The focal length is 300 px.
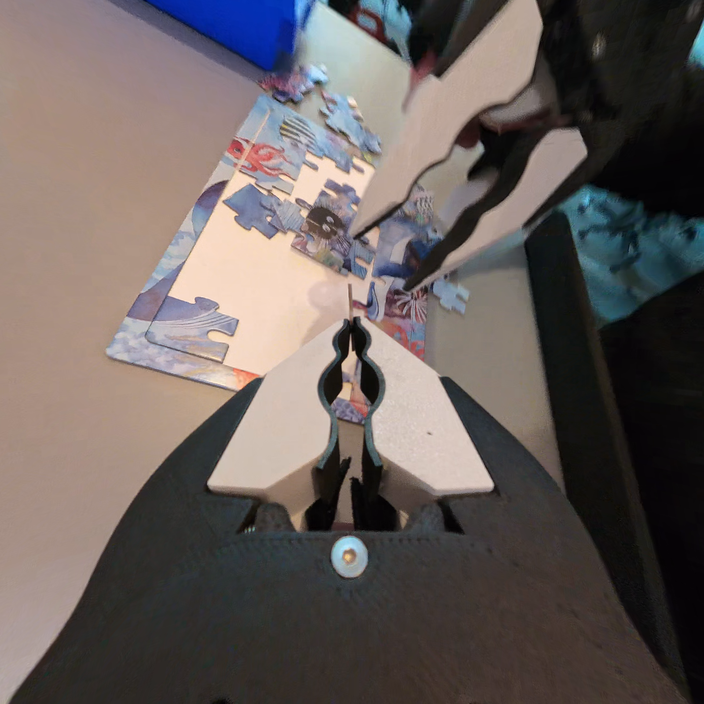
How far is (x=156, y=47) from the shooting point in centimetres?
26.6

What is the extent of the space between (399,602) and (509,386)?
0.297 m

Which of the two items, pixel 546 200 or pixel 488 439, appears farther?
pixel 546 200

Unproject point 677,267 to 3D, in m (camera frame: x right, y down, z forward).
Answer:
(3.078, -0.799, 2.791)

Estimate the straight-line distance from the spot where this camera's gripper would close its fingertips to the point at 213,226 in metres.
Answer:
0.153

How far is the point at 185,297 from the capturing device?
19.9 cm

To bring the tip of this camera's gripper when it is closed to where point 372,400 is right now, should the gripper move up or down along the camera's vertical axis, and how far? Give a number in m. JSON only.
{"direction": "down", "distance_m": 0.033}

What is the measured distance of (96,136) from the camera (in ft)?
0.698

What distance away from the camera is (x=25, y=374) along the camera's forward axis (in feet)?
0.499

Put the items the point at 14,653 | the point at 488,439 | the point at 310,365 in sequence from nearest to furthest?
the point at 488,439
the point at 310,365
the point at 14,653

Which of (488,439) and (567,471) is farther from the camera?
(567,471)

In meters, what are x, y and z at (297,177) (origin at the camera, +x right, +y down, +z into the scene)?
(-0.052, -0.165, 0.279)

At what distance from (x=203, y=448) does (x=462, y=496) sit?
61 millimetres

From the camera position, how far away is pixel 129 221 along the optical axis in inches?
7.92

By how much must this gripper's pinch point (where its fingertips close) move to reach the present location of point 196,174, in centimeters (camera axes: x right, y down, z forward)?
(-12.5, -12.7, 8.5)

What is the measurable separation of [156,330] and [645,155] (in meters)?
0.449

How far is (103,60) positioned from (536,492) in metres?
0.398

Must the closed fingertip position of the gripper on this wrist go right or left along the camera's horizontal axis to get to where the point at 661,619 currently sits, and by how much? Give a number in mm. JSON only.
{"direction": "right", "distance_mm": 207}

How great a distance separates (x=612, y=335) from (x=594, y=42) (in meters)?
0.296

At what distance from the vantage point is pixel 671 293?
29.6 centimetres

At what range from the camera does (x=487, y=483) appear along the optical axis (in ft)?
0.211

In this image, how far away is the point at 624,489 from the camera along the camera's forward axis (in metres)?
0.231

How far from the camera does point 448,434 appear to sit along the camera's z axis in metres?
0.076

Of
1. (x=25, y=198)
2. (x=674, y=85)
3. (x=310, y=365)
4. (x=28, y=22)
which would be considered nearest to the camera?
(x=310, y=365)

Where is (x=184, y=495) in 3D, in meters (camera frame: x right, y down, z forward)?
(-0.035, 0.030, 0.062)

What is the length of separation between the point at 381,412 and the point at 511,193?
0.417 feet

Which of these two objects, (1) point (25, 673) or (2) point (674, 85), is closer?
(1) point (25, 673)
